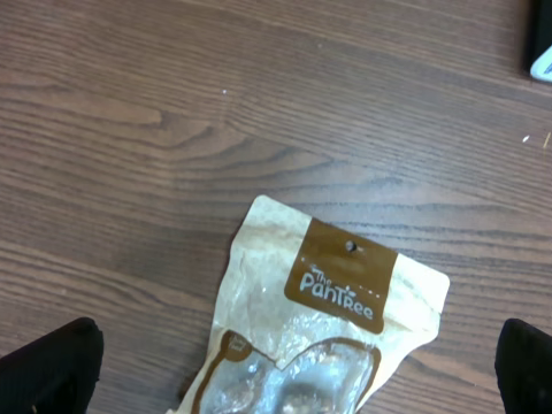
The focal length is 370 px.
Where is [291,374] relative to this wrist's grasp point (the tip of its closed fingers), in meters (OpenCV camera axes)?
(0.007, 0.083, 0.164)

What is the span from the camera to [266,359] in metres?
0.267

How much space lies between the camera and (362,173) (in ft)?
0.928

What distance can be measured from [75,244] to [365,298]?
218 millimetres

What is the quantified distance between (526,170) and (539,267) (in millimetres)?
75

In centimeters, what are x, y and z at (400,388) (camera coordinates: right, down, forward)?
(9.3, 13.4, 27.0)

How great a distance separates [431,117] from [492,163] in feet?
0.195

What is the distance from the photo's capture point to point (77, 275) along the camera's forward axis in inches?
11.09

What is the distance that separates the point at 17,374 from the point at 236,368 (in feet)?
0.730

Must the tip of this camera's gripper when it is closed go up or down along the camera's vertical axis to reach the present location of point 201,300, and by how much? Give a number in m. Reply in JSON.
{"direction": "down", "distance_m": 0.035}

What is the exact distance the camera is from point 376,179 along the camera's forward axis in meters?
0.282

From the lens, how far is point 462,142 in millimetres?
283

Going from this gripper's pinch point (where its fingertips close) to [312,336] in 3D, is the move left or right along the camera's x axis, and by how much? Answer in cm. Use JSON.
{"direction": "right", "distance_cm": 2.2}

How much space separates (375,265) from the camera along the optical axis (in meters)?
0.274

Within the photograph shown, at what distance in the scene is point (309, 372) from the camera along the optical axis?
0.843 feet

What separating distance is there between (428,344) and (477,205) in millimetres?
112

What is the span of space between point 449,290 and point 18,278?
0.320 m

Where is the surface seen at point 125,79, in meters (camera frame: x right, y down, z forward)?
(-0.115, -0.098, 0.292)

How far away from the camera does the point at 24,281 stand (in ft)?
0.926

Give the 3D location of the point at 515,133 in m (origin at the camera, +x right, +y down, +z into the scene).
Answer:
(0.189, -0.057, 0.283)

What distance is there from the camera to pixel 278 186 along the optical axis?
283 mm

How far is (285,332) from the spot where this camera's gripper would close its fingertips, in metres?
0.181
